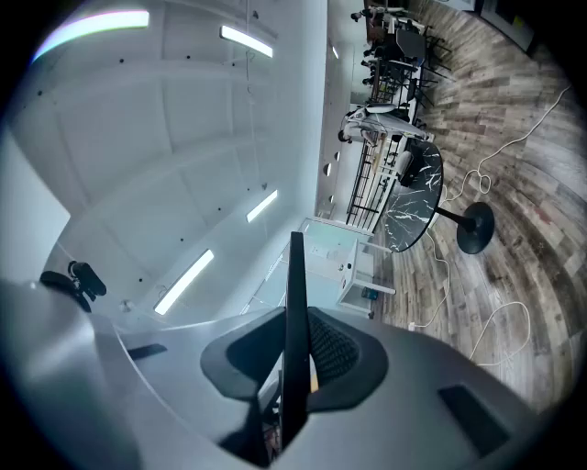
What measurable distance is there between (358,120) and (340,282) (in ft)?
10.208

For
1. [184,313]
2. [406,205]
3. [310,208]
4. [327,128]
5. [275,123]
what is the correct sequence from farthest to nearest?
[327,128] → [310,208] → [275,123] → [184,313] → [406,205]

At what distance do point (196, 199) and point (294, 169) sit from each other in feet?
9.624

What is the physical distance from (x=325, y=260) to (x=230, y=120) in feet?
13.290

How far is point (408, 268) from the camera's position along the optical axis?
1669mm

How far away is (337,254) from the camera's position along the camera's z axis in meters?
3.699

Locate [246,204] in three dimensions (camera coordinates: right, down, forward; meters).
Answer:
(-1.403, -0.966, 3.728)

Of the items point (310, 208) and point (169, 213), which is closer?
point (169, 213)

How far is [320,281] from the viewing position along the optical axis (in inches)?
122.43

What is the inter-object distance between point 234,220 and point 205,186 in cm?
117.3

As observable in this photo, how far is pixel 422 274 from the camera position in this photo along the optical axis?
130.1 cm

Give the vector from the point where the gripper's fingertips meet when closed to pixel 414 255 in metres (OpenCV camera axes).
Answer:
(1.689, 0.192, 1.507)

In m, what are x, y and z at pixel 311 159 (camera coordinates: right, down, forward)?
(0.447, -2.287, 3.668)

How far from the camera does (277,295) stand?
287.1cm

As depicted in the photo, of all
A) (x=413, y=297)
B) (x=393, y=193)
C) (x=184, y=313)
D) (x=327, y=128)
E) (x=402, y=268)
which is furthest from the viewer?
(x=327, y=128)

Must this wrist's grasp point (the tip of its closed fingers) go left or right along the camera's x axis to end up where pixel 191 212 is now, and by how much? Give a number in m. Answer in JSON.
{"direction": "left", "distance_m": 2.059}

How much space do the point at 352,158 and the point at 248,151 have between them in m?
6.886

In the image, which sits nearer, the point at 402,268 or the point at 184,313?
the point at 402,268

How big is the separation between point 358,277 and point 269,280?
2.120m

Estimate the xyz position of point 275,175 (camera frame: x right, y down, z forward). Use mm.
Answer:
(-703, -2172, 4530)

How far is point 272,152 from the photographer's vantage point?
3.947 meters

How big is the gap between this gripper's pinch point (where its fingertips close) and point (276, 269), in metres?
3.340

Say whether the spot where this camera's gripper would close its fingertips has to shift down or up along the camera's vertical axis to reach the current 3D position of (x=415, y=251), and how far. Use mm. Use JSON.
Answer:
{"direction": "down", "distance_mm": 127}

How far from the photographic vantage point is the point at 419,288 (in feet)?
4.140

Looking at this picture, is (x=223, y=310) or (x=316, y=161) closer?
(x=223, y=310)

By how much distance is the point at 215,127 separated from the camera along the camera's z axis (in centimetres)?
214.8

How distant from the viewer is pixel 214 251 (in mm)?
3060
